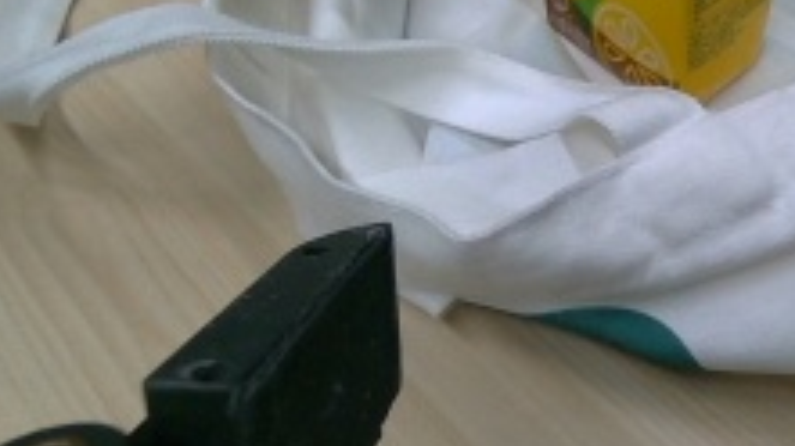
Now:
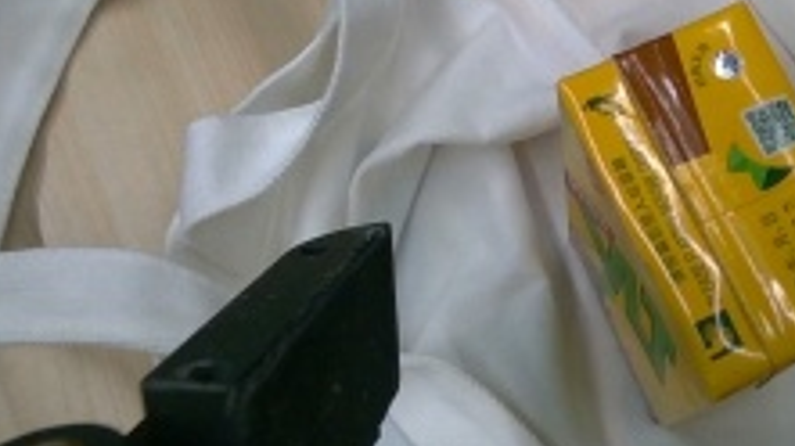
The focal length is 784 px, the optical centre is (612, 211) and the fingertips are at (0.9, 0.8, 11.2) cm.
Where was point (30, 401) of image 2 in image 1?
[92, 244]
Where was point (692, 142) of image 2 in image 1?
out of view
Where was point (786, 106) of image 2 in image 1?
out of view
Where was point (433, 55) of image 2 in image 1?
out of view
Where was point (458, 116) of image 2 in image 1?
out of view
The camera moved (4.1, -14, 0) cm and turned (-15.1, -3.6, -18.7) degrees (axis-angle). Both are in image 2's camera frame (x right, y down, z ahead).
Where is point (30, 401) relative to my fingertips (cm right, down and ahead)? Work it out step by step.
In image 1: (92, 244)
Lens distortion: small
Corrected for the turn = (92, 244) rotated by (15.1, 3.6, 18.7) degrees = (186, -125)
Disparity in y = -125 - 401 = -526 px
Pixels from centre = -125 - 211 = -336 px
Depth = (focal length * move down - pixels from centre * move ahead) / disparity = (784 * (-14) - (-336) * 0) / (-526) = (-10976 - 0) / (-526) = -10976 / (-526) = 20.9 cm
Right of the camera: about -15.7 cm
Down from the camera: about 5.1 cm
Offset = (right, down, depth) - fingertips = (-15.7, 5.1, 20.9) - (0.9, 0.8, 11.2) = (-16.6, 4.3, 9.7) cm
If I closed now, would that point be between the fingertips? no
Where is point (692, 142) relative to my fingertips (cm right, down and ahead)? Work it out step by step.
In image 1: out of view, so can't triangulate
Estimated depth: about 13.9 cm
Right of the camera = (x - centre x) * depth / focal length = (692 - 612) * 13.9 / 784 = 1.4 cm
Down from the camera = (y - centre y) * depth / focal length = (142 - 211) * 13.9 / 784 = -1.2 cm
Offset = (right, down, depth) - fingertips = (1.4, -1.2, 13.9) - (0.9, 0.8, 11.2) = (0.5, -2.0, 2.7) cm
If I closed now, would that point be between the fingertips? no
